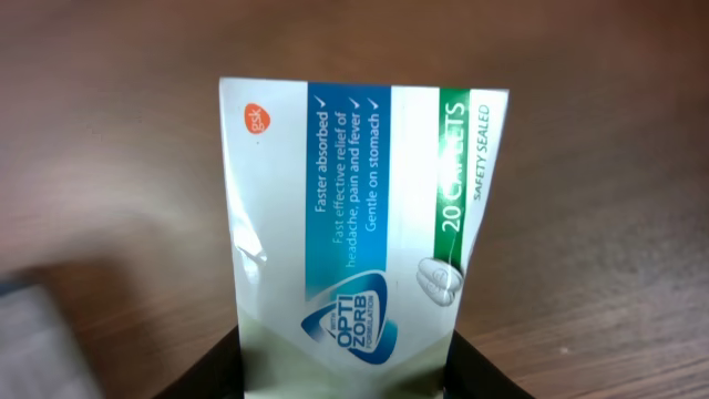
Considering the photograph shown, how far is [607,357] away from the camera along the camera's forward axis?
17.3 cm

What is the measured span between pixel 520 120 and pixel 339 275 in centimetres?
13.2

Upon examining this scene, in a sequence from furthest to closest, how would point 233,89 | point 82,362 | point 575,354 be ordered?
1. point 82,362
2. point 575,354
3. point 233,89

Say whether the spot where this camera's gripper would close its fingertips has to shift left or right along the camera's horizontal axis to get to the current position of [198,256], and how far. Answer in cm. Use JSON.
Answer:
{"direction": "left", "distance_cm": 7.9}

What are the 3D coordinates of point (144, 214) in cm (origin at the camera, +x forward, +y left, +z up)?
(18.6, 10.8, -0.8)

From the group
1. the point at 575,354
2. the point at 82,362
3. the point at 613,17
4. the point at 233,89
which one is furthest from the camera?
the point at 82,362

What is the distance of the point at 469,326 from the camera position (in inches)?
6.97

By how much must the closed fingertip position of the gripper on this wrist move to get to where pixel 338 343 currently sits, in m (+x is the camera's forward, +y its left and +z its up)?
(-0.029, 0.002, 0.008)

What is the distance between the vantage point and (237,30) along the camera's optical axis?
6.56 inches

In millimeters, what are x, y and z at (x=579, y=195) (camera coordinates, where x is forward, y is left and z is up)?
(162, -104, 1)

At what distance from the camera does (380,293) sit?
0.212ft

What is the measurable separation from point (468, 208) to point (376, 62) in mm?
118

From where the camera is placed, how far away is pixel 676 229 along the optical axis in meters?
0.160

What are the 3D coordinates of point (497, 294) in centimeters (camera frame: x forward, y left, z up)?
(17.3, -7.1, -4.6)

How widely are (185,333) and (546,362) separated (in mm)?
188

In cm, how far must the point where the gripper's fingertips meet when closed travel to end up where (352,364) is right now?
2.8

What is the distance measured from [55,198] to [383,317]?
20.7 cm

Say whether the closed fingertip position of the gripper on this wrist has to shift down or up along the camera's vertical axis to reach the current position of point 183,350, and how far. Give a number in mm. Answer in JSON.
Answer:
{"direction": "down", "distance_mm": 49}

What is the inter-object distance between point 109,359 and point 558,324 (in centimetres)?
24.2

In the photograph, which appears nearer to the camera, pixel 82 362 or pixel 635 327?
pixel 635 327

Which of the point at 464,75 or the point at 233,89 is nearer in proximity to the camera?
the point at 233,89

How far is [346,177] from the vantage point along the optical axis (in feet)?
0.204

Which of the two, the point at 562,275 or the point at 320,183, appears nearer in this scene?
the point at 320,183

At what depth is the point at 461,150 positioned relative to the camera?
0.204 feet

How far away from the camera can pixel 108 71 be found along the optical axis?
0.176 meters

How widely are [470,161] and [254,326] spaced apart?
50 mm

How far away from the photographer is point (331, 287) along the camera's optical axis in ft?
0.211
